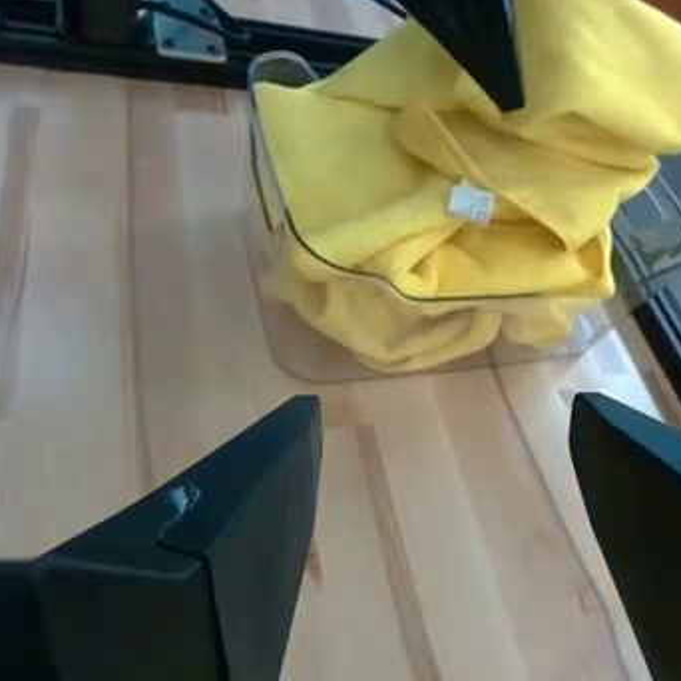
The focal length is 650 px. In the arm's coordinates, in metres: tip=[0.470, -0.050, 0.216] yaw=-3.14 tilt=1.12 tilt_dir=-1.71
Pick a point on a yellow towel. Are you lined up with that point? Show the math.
Yellow towel: pixel (413, 281)
Going straight down, the gripper lands: below the image
Error right in the image ≈ 0.030 m
Error up in the image ≈ 0.165 m
Image right, in the arm's axes = (cos(yaw), sin(yaw)) = (cos(-3.14), sin(-3.14)) = (-1.000, -0.002)
Image up, in the arm's axes = (-sin(yaw), cos(yaw)) = (0.002, -1.000)
Move = error right × image right + error up × image up = 0.030 × (-1.000, -0.002) + 0.165 × (0.002, -1.000) = (-0.030, -0.165) m
Goal = tip + move = (0.470, -0.050) + (-0.030, -0.165) = (0.440, -0.215) m
Length of the move = √((-0.030)² + (-0.165)²) = 0.168 m
Lined up (within 0.02 m)? 0.168 ≥ 0.02, so no
